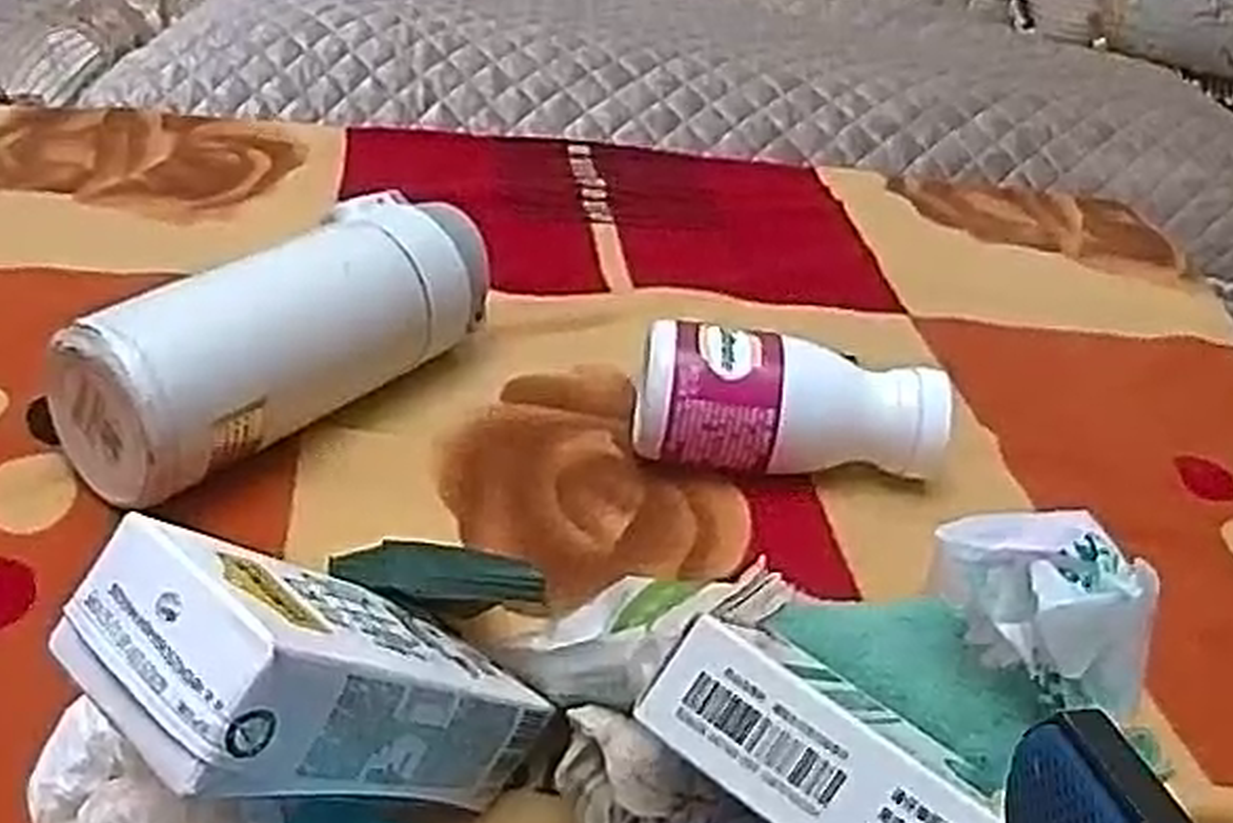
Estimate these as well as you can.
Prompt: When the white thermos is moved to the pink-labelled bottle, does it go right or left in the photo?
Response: Right

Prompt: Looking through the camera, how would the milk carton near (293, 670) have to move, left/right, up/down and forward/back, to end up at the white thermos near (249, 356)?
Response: Left 1.5 inches / up 2.3 inches / forward 7.4 inches

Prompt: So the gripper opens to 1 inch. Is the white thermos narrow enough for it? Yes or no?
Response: No

